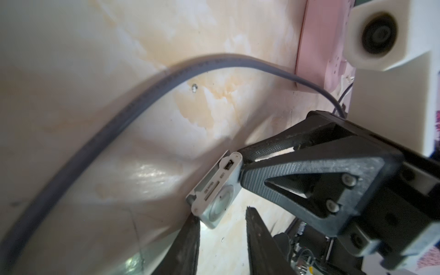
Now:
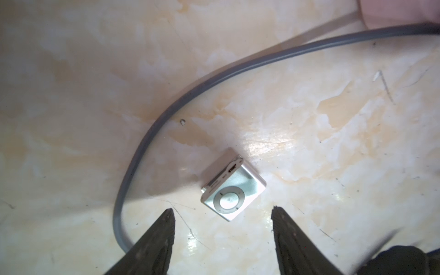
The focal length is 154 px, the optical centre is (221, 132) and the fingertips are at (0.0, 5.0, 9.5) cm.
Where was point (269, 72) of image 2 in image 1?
[260, 79]
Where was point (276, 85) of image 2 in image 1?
[261, 92]
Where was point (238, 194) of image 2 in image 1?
[230, 192]
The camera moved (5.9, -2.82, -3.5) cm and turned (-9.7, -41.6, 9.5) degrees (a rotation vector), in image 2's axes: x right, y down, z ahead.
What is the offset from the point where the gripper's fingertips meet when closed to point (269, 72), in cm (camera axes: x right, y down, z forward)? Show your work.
Match in image 1: (260, 79)
Lens distortion: small
Corrected for the turn = (260, 79) rotated by (9.7, 41.6, -9.5) degrees = (440, -33)
Shift in x = 440 - 269 = 171 px
Pixels from centre = 440 - 221 = 219 px
Depth = (focal length * move right - pixels from centre * move ahead) / shift = (154 * 5.9 - 219 * (-3.5)) / 171 = (908.6 - (-766.5)) / 171 = 1675.1 / 171 = 9.8 cm
Right of the camera ≈ 3.0 cm
Down from the camera ≈ -3.5 cm
Offset = (right, down, depth) - fingertips = (3.0, -3.5, 9.8) - (0.0, 5.0, 9.5) = (3.0, -8.5, 0.3) cm
Is that point where the fingertips would close? no
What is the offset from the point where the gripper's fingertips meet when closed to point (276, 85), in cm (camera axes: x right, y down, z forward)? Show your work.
Match in image 1: (261, 92)
Lens distortion: small
Corrected for the turn = (261, 92) rotated by (9.7, 41.6, -9.5) degrees = (445, -8)
Shift in x = 445 - 276 = 169 px
Pixels from centre = 445 - 221 = 224 px
Depth = (focal length * move right - pixels from centre * move ahead) / shift = (154 * 5.9 - 224 * (-3.5)) / 169 = (908.6 - (-784)) / 169 = 1692.6 / 169 = 10.0 cm
Right of the camera ≈ 3.5 cm
Down from the camera ≈ -2.8 cm
Offset = (right, down, depth) - fingertips = (3.5, -2.8, 10.0) - (0.0, 5.0, 9.5) = (3.5, -7.8, 0.5) cm
Is that point where the fingertips would close? no
